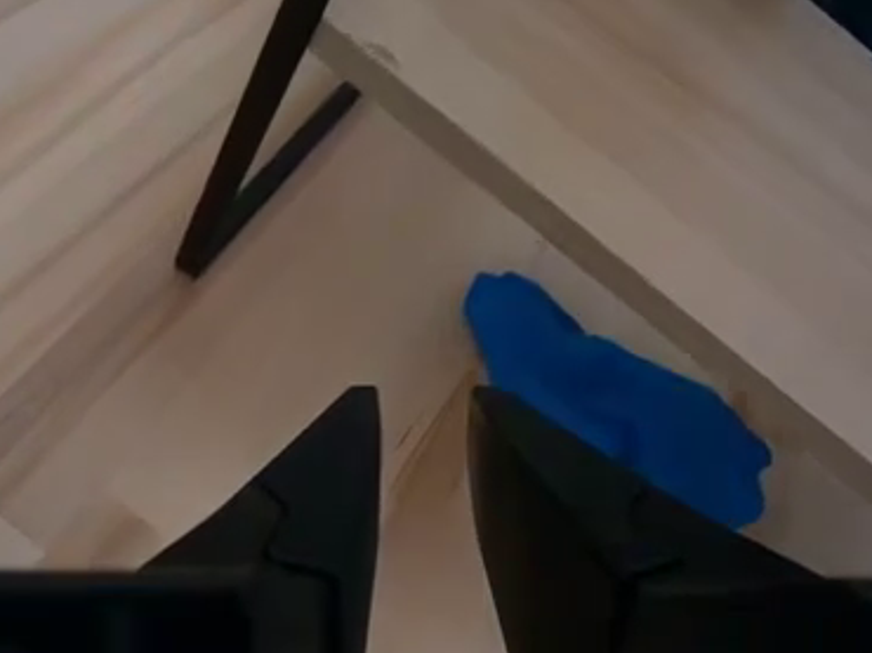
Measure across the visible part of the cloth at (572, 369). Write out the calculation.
Real size ≈ 15.8 cm
Opposite edges: (465, 304), (757, 482)
Size in pixels = √((757 - 465)² + (482 - 304)²) = 342 px
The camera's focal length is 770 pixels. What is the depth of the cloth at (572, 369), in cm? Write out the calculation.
Depth = focal length × real size / size in pixels = 770 × 15.8 / 342 = 35.6 cm
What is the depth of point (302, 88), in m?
0.378
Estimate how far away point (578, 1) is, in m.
0.241
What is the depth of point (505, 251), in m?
0.385
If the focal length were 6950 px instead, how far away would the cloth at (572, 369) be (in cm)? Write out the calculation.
Depth = focal length × real size / size in pixels = 6950 × 15.8 / 342 = 321.1 cm
